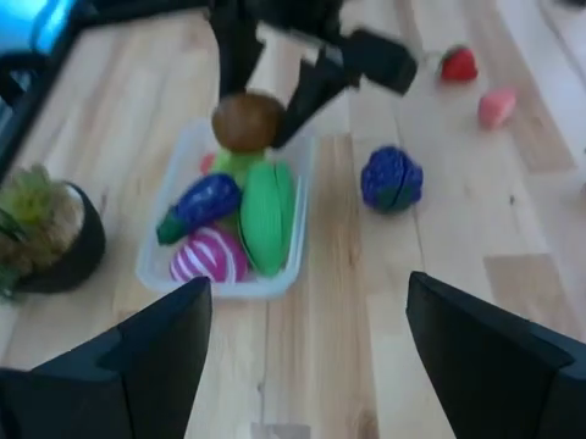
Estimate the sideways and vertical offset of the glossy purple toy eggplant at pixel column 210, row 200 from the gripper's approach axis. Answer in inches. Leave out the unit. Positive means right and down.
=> (-2.2, 1.2)
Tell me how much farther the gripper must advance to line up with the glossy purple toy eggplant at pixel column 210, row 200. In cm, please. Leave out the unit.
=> 19.1
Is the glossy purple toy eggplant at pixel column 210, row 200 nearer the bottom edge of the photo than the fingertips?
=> no
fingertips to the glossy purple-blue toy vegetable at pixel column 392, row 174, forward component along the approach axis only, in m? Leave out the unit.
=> 0.200
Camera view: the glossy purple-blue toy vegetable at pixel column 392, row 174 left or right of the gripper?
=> right
